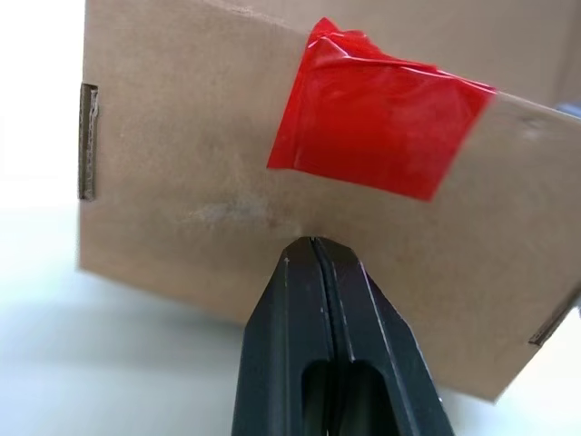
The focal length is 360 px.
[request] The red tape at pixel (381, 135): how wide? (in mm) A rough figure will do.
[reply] about 40 mm
